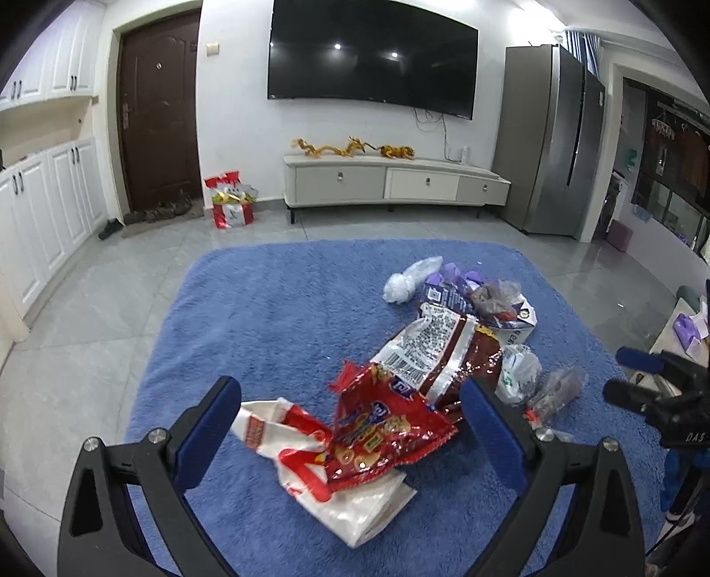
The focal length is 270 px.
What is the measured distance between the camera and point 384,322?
0.304m

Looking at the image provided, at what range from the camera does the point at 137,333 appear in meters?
0.853

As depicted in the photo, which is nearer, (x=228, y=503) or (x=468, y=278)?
(x=228, y=503)

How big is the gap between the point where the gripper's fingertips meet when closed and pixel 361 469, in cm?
7.1

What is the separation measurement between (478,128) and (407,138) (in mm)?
708

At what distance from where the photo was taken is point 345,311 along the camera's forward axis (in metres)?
0.316

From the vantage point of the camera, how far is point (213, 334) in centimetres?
27.2

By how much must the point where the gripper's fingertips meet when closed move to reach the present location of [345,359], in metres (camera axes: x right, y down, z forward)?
(-0.005, 0.023, 0.130)

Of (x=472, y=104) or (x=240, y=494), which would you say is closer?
(x=240, y=494)

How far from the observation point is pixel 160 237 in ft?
5.009

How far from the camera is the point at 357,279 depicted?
36.7cm

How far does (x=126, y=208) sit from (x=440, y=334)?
2.857 metres

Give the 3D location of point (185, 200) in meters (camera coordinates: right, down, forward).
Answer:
(-1.405, -0.833, 1.890)

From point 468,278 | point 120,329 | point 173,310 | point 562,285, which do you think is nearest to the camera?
point 173,310

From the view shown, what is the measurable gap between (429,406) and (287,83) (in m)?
1.851

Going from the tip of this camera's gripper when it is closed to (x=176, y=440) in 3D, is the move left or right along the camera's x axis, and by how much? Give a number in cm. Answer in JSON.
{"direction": "left", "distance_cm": 5.3}

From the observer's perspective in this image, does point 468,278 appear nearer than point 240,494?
No

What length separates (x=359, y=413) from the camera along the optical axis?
0.139m

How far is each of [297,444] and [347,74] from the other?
76.18 inches

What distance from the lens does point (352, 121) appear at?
1593 millimetres

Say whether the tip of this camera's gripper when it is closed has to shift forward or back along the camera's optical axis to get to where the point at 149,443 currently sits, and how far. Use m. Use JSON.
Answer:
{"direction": "back", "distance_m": 0.075}

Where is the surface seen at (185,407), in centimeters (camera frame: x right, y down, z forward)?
(-15.0, 9.8, 19.9)

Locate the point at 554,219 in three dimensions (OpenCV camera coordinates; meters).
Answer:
(1.824, -0.713, 1.871)

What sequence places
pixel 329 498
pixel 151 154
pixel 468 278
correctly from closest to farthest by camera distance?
pixel 329 498, pixel 468 278, pixel 151 154

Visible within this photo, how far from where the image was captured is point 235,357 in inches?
9.94

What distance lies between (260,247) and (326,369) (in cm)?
26.4

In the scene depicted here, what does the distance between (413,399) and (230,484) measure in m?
0.150
